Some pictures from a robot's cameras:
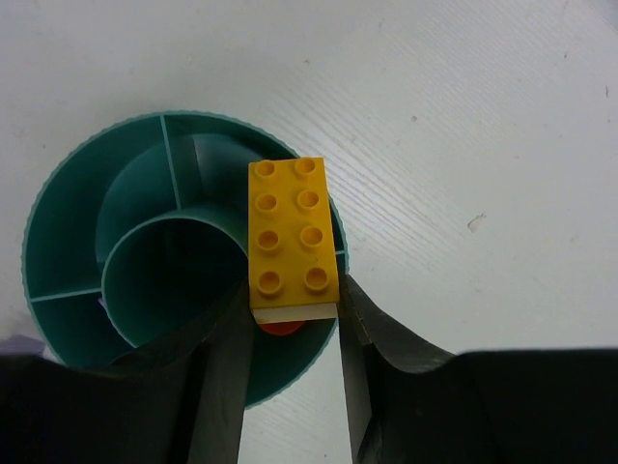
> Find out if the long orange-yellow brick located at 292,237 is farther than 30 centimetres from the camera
no
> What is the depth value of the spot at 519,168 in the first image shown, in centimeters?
29.5 centimetres
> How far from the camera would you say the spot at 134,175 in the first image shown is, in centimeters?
23.5 centimetres
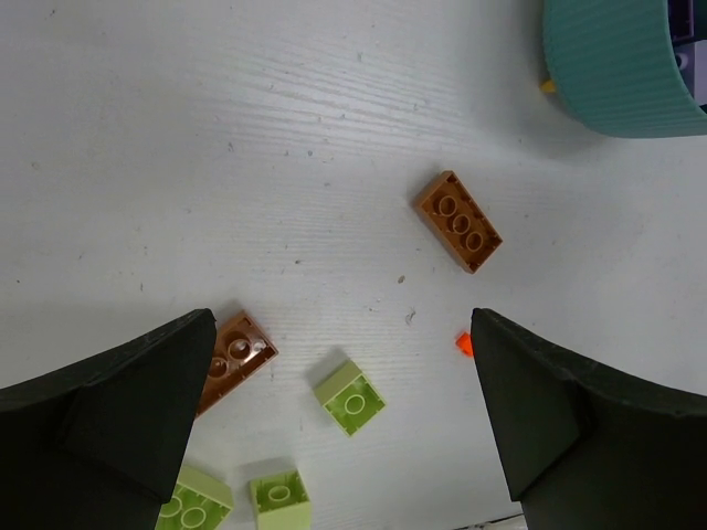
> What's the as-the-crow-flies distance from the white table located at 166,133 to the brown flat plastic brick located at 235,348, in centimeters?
12.1 centimetres
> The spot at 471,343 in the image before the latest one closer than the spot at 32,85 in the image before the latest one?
no
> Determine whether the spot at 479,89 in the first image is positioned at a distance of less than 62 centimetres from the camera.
yes
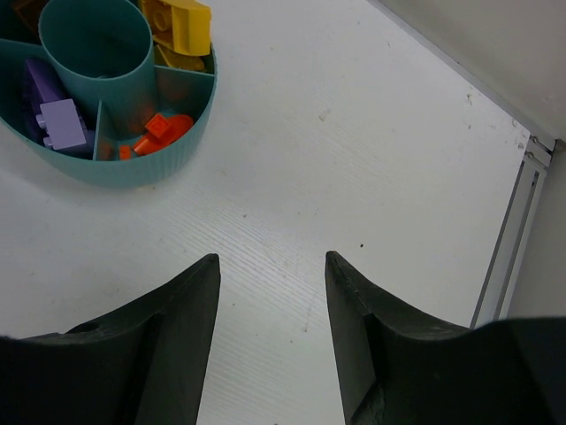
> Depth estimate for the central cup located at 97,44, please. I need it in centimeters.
25.4 centimetres
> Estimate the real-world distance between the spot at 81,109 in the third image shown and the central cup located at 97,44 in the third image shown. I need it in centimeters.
5.3 centimetres
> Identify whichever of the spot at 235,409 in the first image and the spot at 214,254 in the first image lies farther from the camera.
the spot at 214,254 in the first image
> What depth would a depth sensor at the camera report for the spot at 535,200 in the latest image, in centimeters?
48.9 centimetres
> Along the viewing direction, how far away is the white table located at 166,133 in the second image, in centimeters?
21.8 centimetres
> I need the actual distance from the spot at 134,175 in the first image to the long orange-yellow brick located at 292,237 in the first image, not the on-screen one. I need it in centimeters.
14.3 centimetres
